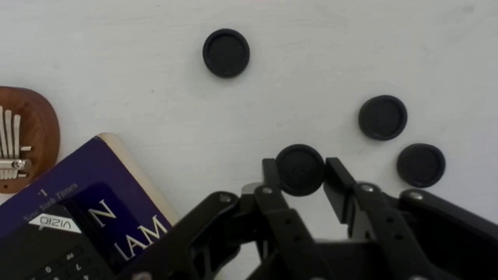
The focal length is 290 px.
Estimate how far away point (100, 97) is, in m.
0.195
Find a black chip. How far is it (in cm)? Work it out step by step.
Pixel: (225, 49)
Edge pixels: (226, 28), (226, 77)
Size in pixels = 77 − 28 = 49 px
Actual size ≈ 3.1 cm
Distance = focal length × actual size / size in pixels = 290 × 3.1 / 49 = 18.3 cm
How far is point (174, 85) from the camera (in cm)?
19.4
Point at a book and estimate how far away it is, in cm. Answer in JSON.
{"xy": [97, 181], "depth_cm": 17.2}
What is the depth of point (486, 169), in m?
0.200
